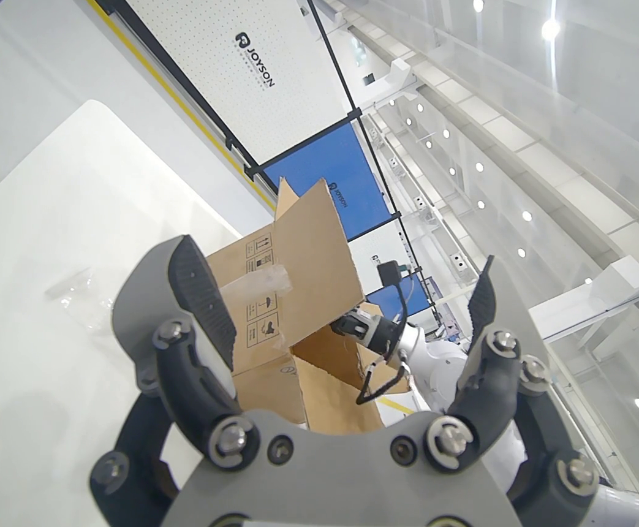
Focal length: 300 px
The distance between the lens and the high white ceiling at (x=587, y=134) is 13.8 feet.
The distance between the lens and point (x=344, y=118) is 8.2 feet.
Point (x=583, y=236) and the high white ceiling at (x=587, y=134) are 5.8 feet apart.
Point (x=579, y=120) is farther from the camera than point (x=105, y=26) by 8.4 feet.
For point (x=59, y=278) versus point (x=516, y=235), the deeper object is point (x=516, y=235).
